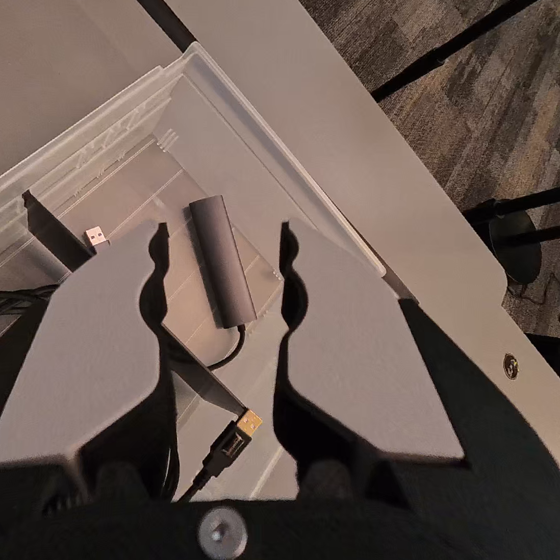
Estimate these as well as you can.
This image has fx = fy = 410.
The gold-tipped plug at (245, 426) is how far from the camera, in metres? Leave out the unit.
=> 0.261
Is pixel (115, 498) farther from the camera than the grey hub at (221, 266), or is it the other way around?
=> grey hub at (221, 266)
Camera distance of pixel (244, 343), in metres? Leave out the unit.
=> 0.346
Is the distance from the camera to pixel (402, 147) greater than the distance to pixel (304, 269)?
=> yes
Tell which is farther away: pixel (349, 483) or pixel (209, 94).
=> pixel (209, 94)
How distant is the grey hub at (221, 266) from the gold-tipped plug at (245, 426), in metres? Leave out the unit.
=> 0.130
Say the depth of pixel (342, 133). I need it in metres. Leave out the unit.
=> 0.466
